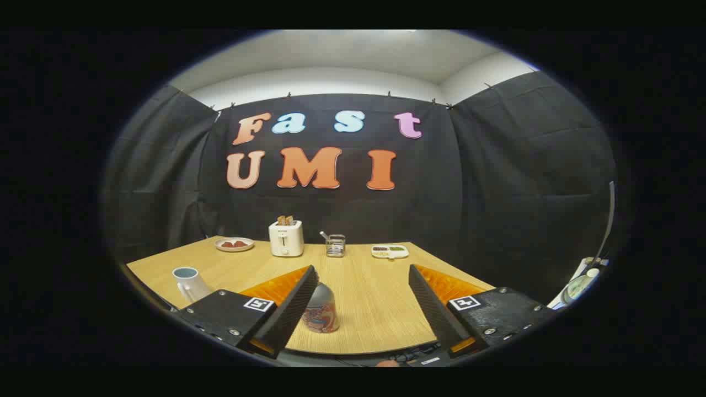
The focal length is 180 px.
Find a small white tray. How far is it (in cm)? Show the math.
Position in the image: (390, 251)
Edges: (370, 251), (408, 251)
Size in the image = 408 − 370 = 38 px
Real size ≈ 17.6 cm
Distance from the camera = focal length × real size ÷ size in the image = 180 × 17.6 ÷ 38 = 83.4 cm
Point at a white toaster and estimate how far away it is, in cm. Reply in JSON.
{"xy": [286, 238], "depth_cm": 72.2}
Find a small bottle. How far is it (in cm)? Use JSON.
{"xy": [321, 310], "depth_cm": 23.4}
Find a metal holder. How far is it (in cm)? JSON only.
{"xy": [335, 245], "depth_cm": 79.4}
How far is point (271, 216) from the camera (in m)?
0.986
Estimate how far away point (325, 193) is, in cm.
99.8
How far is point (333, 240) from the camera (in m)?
0.801
